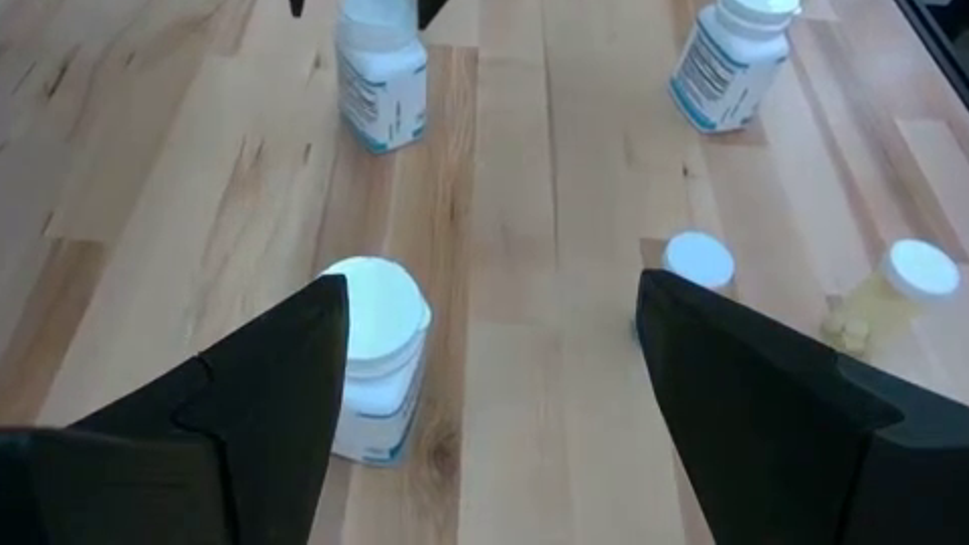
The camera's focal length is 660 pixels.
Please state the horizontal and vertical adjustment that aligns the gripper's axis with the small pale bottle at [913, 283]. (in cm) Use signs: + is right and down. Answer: [18.2, 6.8]
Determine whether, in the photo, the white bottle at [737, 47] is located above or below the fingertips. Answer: above
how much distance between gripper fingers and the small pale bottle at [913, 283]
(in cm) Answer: 23.6
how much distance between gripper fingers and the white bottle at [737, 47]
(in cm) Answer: 30.7
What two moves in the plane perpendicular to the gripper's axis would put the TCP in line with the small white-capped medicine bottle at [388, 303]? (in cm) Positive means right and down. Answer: [-2.5, 5.3]
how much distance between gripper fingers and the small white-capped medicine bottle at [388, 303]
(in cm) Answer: 11.0
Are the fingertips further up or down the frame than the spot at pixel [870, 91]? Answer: down
